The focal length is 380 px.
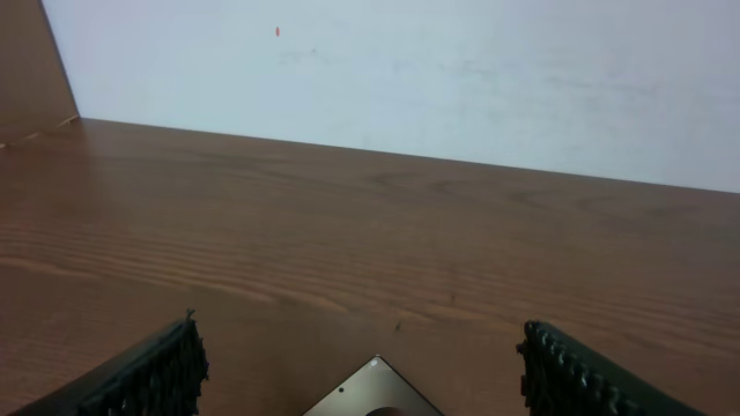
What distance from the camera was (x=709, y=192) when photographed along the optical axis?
0.601 m

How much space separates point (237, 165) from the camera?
52.0 cm

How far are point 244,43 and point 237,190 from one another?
0.226 meters

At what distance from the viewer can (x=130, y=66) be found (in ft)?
1.856

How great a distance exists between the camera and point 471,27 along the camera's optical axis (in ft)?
1.664

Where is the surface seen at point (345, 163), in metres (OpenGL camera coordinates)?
(-0.042, 0.067, -0.559)

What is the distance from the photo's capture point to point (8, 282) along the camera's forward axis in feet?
1.008

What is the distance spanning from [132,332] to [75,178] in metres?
0.284

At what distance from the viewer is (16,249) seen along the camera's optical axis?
341 millimetres

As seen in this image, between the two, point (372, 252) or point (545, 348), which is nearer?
point (545, 348)

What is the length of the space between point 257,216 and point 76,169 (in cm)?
25.8

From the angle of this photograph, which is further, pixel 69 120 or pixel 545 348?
pixel 69 120

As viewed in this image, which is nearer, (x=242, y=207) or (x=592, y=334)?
(x=592, y=334)

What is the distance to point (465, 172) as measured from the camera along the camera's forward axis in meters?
0.571

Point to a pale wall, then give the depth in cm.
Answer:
[463, 71], 53.8 cm

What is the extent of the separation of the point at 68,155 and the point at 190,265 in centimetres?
31.4

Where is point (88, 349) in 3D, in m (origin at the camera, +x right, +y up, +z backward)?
(-0.202, -0.100, -0.263)

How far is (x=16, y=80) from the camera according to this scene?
1.676ft
